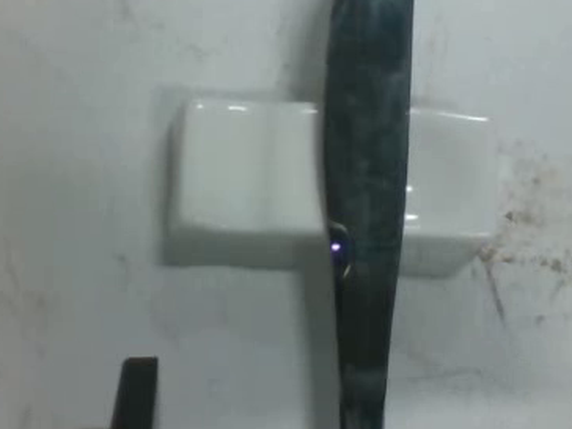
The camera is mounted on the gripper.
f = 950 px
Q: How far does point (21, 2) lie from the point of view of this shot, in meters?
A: The camera is 0.223 m from point (21, 2).
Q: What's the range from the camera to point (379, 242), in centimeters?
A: That's 20.9 cm.
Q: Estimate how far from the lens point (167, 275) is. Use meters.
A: Estimated at 0.217 m.
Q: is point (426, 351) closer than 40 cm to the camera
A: yep
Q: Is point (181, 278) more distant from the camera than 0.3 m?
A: nope
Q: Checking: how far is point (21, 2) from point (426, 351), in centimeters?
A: About 12.5 cm, straight-line.
